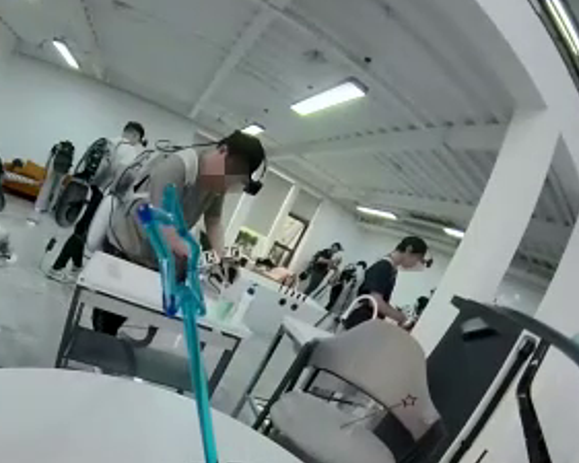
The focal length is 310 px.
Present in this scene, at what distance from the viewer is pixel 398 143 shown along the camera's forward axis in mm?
3588

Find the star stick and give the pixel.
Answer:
(207,435)

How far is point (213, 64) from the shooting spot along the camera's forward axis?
12.677 ft

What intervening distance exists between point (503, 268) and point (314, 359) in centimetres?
140.6

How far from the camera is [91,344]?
1.105m

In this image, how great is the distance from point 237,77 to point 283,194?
1.692 meters

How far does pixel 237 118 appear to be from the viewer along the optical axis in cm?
499.6

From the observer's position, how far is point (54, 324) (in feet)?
5.662

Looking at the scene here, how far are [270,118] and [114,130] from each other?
8.024 feet

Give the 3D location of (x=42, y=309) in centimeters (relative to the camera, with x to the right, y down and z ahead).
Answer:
(-182.9, 50.5, 180.3)

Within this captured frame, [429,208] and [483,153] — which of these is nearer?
[483,153]

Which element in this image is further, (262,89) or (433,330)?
(262,89)

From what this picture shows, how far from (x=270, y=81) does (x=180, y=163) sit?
2.837m

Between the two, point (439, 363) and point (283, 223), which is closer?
point (439, 363)

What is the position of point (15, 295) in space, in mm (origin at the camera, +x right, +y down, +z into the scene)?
(-2063, 384, 1763)

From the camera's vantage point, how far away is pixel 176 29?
325.6cm

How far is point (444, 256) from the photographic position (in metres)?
4.818

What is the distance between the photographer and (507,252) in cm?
173.3
